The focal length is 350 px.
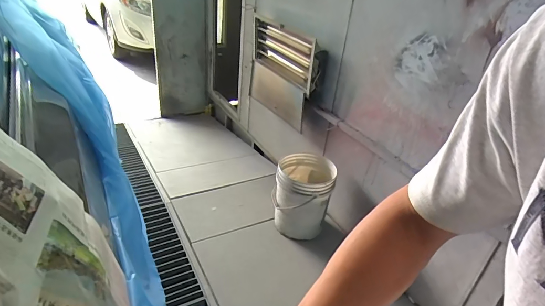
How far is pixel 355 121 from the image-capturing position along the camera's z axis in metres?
1.721

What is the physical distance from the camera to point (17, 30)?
2.277 ft

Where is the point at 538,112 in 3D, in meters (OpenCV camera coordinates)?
(0.179, -0.027, 0.232)

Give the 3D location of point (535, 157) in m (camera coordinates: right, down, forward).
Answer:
(0.183, 0.003, 0.241)

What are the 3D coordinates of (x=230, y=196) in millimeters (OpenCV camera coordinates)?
(-250, 260, 2052)

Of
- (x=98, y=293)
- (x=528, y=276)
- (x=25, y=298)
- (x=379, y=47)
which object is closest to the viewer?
(x=528, y=276)

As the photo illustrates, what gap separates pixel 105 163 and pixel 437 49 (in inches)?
45.89

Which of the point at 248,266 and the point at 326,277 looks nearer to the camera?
the point at 326,277

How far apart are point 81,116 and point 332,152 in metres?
1.261

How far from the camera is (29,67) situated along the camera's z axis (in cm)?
69.5

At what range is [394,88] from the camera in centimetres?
146.9

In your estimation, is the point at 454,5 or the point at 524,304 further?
the point at 454,5

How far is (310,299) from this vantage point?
37.9cm

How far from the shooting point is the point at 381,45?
146.8cm

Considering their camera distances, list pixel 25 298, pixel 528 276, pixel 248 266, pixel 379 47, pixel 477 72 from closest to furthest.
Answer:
pixel 528 276 < pixel 25 298 < pixel 477 72 < pixel 379 47 < pixel 248 266

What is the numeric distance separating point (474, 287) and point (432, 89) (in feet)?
2.437

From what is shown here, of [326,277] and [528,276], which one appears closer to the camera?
[528,276]

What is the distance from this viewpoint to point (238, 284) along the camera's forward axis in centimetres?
155.2

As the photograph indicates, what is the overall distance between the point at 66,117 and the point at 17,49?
0.154m

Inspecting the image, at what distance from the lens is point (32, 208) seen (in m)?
0.348

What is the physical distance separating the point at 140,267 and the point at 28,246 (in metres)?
0.439

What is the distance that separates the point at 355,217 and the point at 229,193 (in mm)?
746

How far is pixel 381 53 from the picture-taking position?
147.2cm
